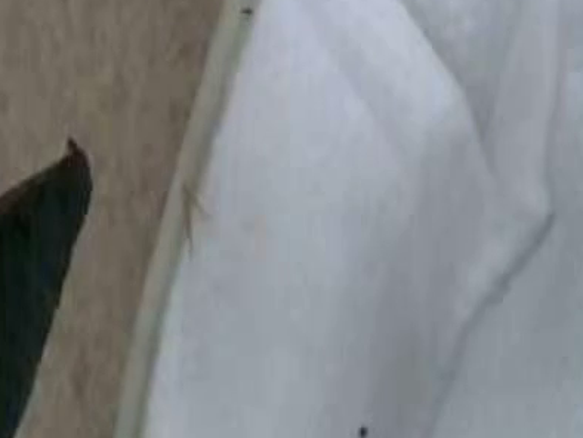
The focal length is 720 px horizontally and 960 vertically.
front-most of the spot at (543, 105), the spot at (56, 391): The spot at (543, 105).
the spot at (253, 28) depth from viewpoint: 15.8 cm.
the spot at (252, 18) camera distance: 15.8 cm.
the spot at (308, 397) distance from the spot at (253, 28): 6.3 cm.
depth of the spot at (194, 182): 16.5 cm.
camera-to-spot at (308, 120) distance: 15.8 cm.
